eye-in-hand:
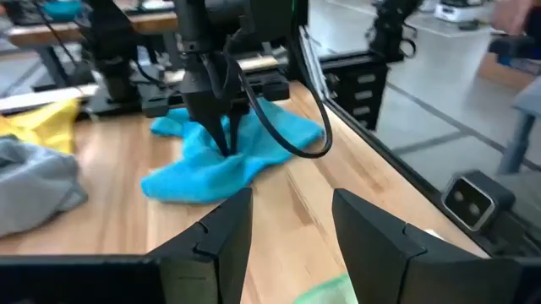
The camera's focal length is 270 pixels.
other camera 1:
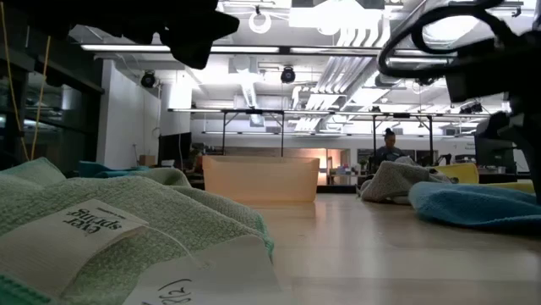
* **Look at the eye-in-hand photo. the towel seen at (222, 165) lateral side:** left
